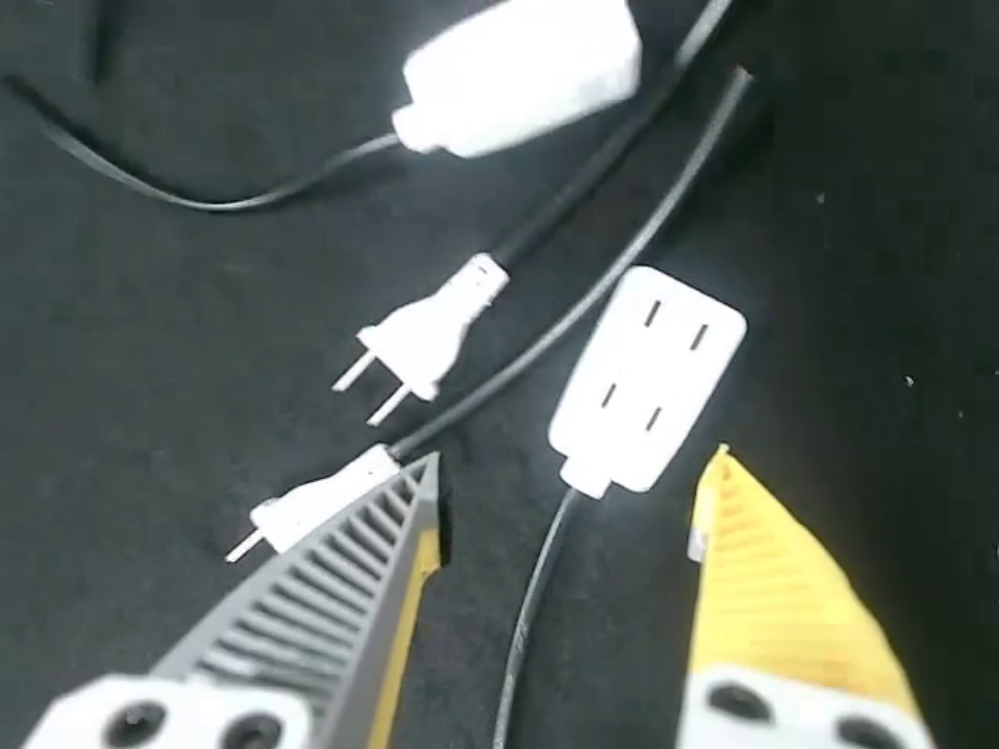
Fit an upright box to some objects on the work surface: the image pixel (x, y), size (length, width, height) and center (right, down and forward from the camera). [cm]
- white electrical plug: [661, 347], [5.4, 2.9, 2.0], [3.2, 0.4, 17.2] cm

